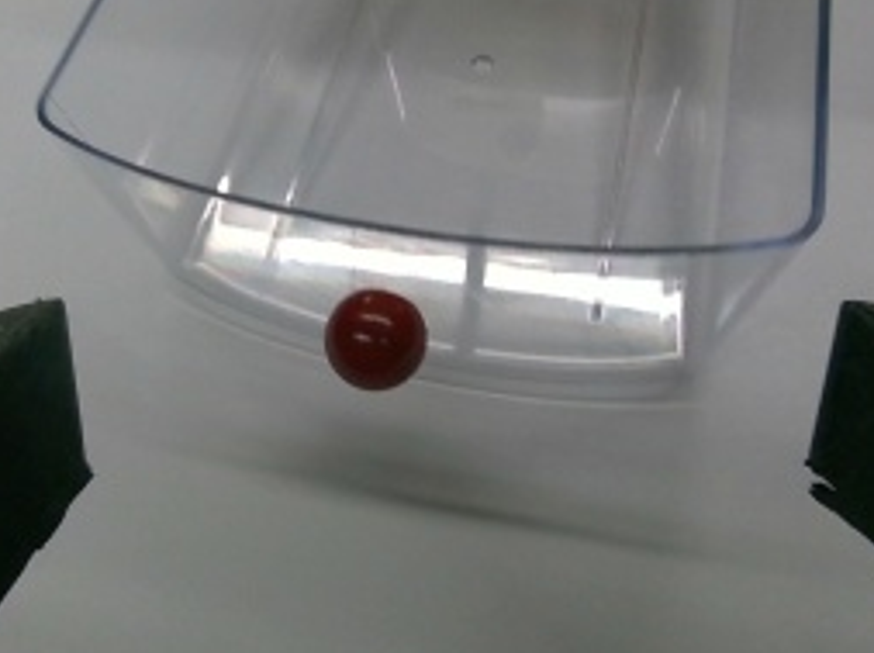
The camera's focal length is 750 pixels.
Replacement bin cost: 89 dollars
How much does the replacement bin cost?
89 dollars
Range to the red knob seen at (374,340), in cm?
The red knob seen at (374,340) appears at a camera distance of 12.4 centimeters.
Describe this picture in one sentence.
A clear plastic bin or drawer with a shiny red ball-shaped knob at its front sits on a pale surface, with two dark gripper fingers at the sides of the view.
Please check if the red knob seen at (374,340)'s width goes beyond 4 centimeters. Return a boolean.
false
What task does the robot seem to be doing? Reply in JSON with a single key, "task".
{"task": "possibly reaching for the round knob on the front of a clear plastic bin or drawer"}
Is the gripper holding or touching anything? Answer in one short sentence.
The gripper is open and doesn't appear to be holding anything.
